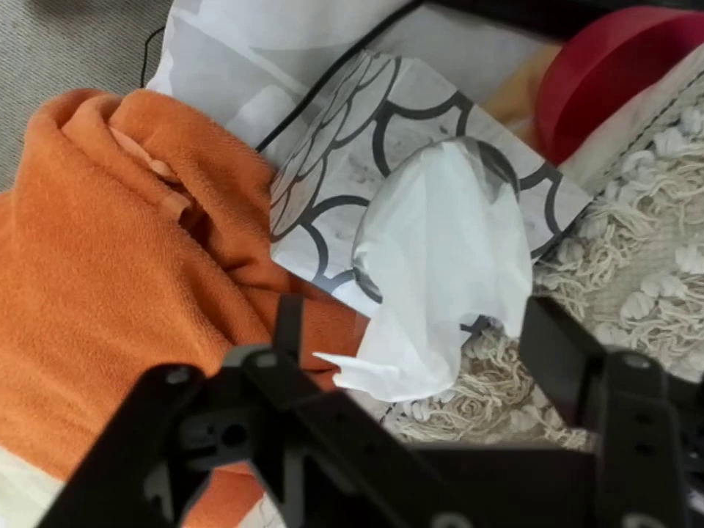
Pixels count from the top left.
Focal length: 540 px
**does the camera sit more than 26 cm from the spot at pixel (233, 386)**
No

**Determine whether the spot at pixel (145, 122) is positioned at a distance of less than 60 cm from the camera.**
Yes

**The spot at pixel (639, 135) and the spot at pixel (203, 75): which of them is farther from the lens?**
spot at pixel (203, 75)

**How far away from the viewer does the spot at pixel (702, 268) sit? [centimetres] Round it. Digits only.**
28

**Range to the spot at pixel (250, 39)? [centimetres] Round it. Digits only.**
33

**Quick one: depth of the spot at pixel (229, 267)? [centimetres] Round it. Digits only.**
36

